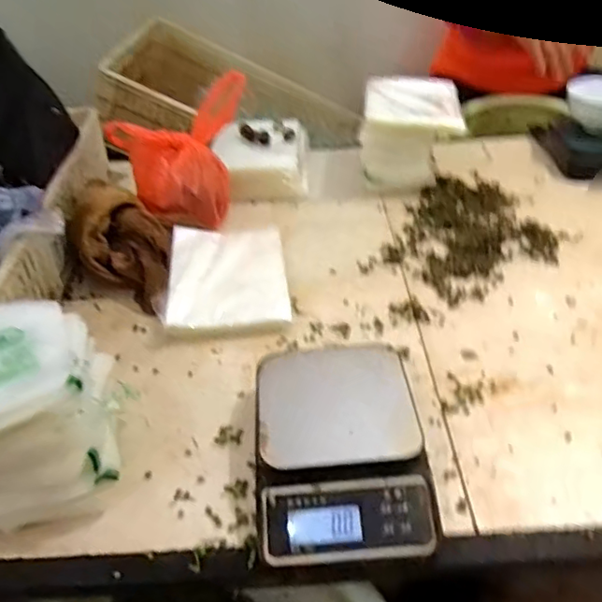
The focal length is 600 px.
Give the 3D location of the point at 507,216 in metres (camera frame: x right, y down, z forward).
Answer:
(0.312, -0.128, 0.902)

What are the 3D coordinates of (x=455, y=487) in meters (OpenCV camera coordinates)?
(0.141, 0.170, 0.542)

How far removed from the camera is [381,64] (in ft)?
6.320

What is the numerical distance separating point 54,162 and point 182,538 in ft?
1.774

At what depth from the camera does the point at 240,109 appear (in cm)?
146.1

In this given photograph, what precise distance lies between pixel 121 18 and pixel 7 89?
87.7 centimetres

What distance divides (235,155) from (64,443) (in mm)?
665

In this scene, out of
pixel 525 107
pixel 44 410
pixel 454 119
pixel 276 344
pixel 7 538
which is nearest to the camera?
pixel 44 410

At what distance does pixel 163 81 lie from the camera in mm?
1492

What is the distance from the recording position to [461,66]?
139.8cm

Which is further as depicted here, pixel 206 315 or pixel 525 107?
pixel 525 107

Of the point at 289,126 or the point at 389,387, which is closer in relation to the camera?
the point at 389,387

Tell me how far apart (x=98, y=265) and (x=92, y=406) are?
0.301 m

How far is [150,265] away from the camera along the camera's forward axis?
0.756 m

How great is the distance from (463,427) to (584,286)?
304 millimetres

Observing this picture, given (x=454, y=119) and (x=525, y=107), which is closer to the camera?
(x=454, y=119)

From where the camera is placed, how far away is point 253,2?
64.61 inches

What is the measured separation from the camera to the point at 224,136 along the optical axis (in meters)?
1.031

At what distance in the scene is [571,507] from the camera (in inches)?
20.49

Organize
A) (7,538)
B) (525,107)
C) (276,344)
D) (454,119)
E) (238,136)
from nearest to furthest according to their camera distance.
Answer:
(7,538)
(276,344)
(454,119)
(238,136)
(525,107)

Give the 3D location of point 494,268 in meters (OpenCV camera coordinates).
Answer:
(0.258, -0.043, 0.792)

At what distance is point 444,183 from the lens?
964 millimetres

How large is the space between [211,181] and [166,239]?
0.132 m
